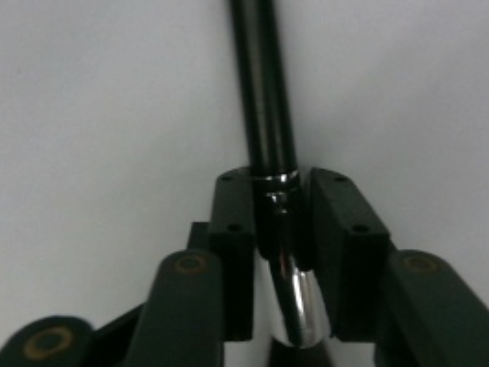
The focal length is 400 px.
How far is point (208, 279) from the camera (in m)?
0.063
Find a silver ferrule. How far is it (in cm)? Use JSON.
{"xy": [298, 316], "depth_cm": 9.4}
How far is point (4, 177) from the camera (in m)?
0.110
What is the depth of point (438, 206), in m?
0.116
